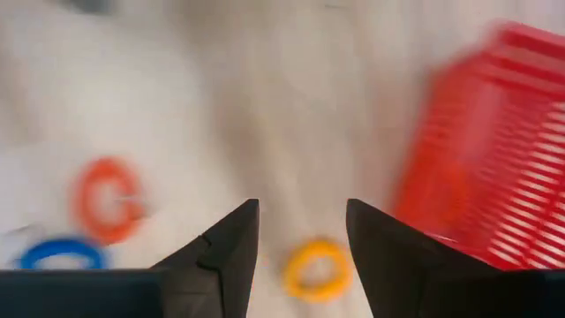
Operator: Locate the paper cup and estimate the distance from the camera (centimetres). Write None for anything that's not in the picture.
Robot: None
Operator: Where in the image do you see the red basket, and how far from the camera (in centimetres)? Write None for anything that's not in the picture.
Robot: (490, 172), 21 cm
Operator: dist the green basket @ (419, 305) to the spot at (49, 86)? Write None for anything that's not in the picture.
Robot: None
Operator: Can you see the worktop? Return a boolean.
Robot: True
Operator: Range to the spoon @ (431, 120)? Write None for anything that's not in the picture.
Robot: None
